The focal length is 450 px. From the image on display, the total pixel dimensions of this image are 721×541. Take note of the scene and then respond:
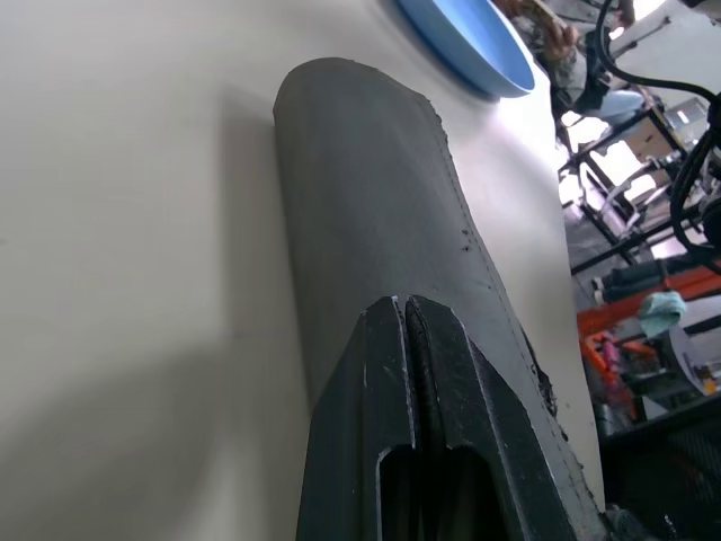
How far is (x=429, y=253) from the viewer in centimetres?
12.7

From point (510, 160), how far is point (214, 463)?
0.307m

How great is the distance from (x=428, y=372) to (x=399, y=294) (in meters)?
0.049

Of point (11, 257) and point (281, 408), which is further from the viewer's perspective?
point (281, 408)

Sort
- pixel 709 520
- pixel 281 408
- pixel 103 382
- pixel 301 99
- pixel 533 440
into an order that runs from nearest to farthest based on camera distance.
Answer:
pixel 533 440 < pixel 103 382 < pixel 281 408 < pixel 301 99 < pixel 709 520

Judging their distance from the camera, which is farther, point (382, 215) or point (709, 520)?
point (709, 520)

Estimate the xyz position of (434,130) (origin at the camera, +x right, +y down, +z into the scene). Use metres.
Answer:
(0.029, -0.056, 0.172)

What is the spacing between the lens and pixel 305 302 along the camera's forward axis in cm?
12.2

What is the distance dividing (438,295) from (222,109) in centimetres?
9.6

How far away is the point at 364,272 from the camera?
118mm

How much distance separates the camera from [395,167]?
0.461 feet

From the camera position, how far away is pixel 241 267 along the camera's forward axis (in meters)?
0.122

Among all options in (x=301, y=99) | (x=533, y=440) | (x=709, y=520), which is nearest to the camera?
(x=533, y=440)

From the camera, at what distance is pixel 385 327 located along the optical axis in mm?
76

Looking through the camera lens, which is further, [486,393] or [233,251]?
[233,251]

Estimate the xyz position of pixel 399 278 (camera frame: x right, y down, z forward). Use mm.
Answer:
(10, 2, 118)

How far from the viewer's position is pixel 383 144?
144mm

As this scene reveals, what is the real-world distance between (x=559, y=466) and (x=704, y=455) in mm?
262

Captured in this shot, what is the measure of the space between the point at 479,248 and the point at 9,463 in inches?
5.02

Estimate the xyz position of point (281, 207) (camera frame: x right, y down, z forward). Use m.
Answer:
(-0.026, -0.021, 0.145)

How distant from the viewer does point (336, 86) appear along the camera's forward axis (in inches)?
6.09

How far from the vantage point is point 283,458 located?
0.336 feet
